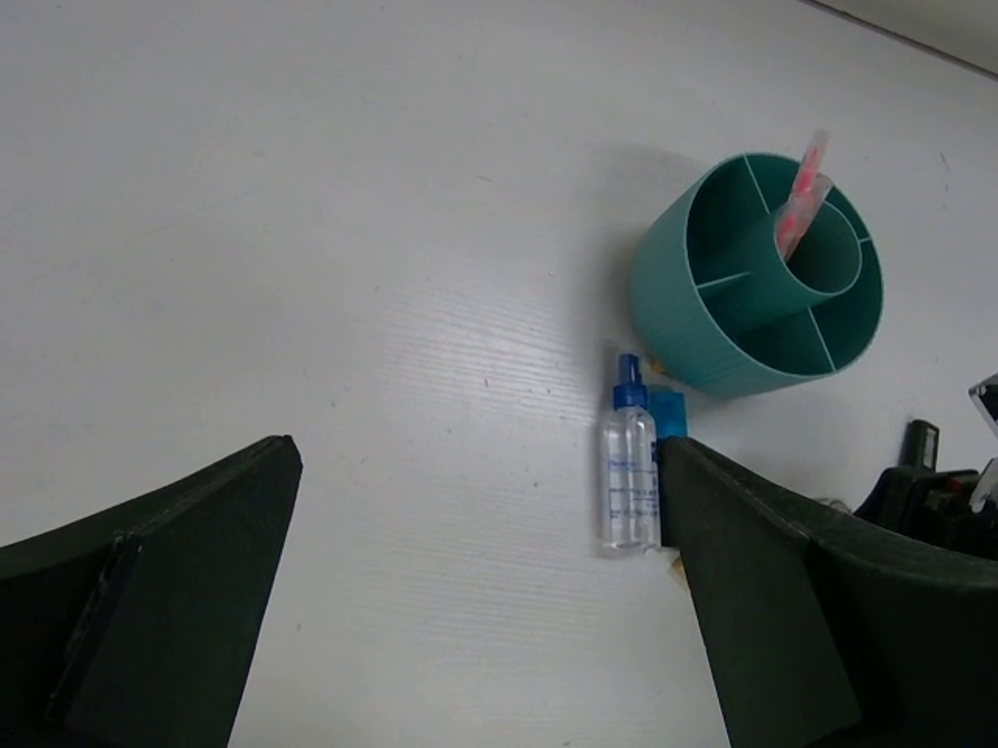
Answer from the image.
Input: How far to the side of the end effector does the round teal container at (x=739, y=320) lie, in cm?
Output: right 16.1 cm
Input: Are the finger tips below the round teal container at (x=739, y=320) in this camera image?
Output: yes
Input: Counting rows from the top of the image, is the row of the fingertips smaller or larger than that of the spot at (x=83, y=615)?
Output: smaller
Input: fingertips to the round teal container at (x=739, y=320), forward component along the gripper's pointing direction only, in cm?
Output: 20.0 cm
